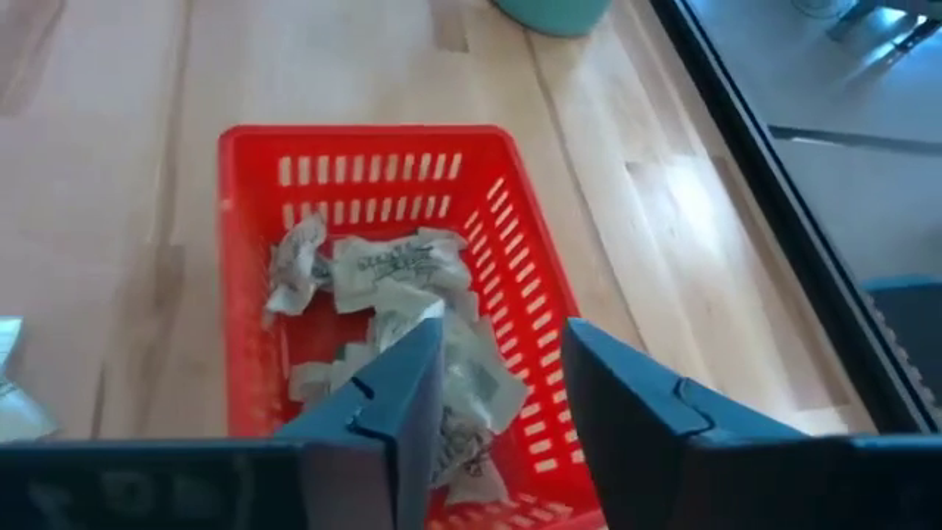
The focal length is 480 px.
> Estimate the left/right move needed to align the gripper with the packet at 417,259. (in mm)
left 31
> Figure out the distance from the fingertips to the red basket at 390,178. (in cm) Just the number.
11.8
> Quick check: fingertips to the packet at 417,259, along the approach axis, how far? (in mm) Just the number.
84
